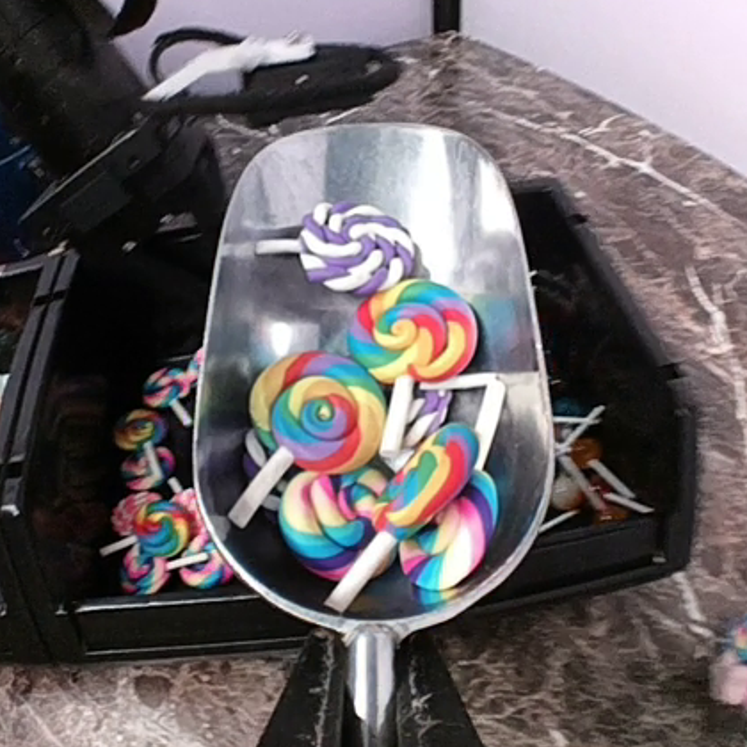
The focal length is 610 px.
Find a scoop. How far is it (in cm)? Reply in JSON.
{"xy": [424, 175], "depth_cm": 14.1}
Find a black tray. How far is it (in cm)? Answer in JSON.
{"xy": [107, 321], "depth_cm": 28.3}
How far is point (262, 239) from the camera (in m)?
0.14
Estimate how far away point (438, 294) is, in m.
0.13
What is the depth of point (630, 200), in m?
0.44
